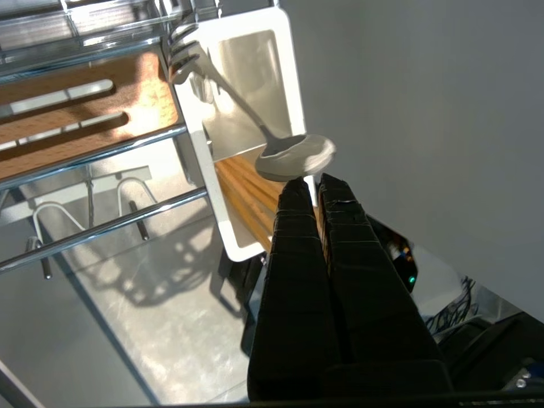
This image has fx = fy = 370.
| farther-by the spot at pixel (x=179, y=275) vs the spot at pixel (x=219, y=111) | 72.2 centimetres |
| the spot at pixel (x=181, y=270) depth estimate | 94.3 centimetres |
| depth at the spot at pixel (x=140, y=69) | 19.6 centimetres |
